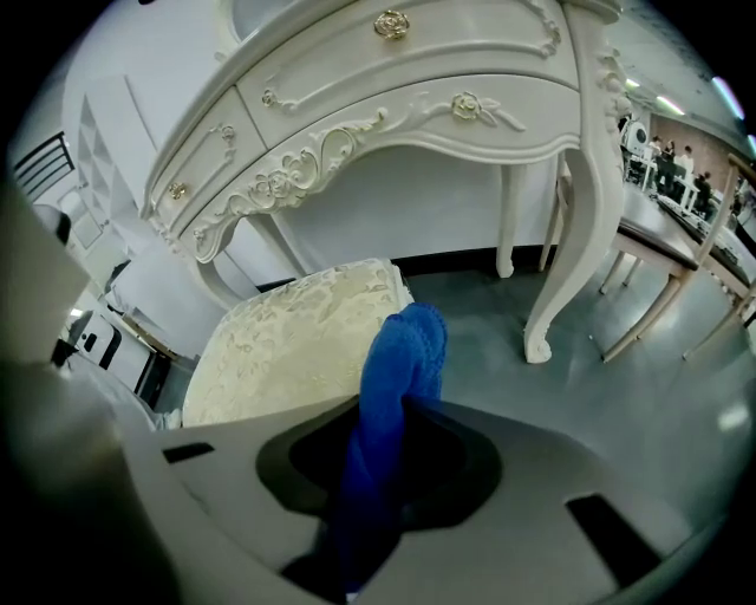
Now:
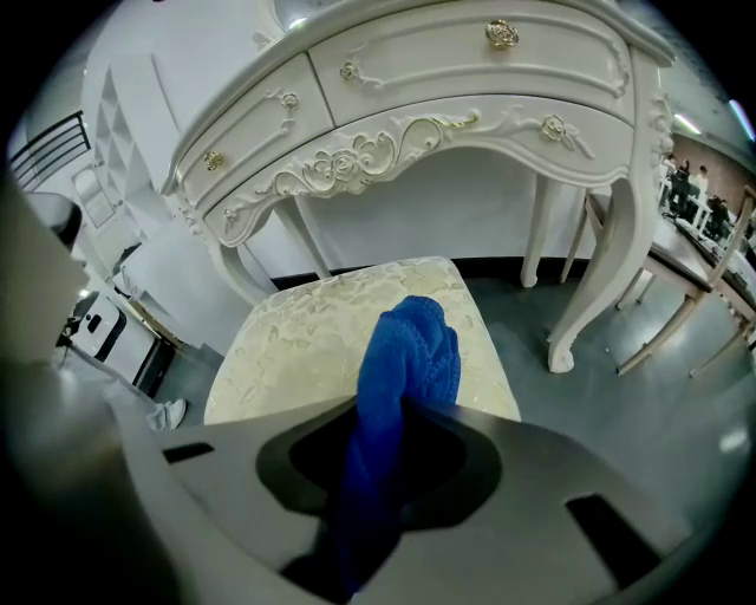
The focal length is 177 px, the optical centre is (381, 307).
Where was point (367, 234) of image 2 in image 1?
[340, 237]
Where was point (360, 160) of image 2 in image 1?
[291, 177]
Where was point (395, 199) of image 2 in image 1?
[362, 200]
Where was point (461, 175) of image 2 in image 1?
[424, 171]
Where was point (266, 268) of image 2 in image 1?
[250, 277]
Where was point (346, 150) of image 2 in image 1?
[278, 170]
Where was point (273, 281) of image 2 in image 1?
[258, 288]
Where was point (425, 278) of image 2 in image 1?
[351, 282]
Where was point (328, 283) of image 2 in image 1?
[278, 291]
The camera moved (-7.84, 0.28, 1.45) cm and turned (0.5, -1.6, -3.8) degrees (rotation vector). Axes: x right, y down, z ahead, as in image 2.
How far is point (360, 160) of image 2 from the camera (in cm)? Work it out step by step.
Same point in image 1: (291, 177)
Lens distortion: too large to triangulate
Depth: about 18.6 cm
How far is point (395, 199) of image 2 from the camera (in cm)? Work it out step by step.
Same point in image 1: (362, 200)
Lens distortion: too large to triangulate
Depth: about 59.6 cm
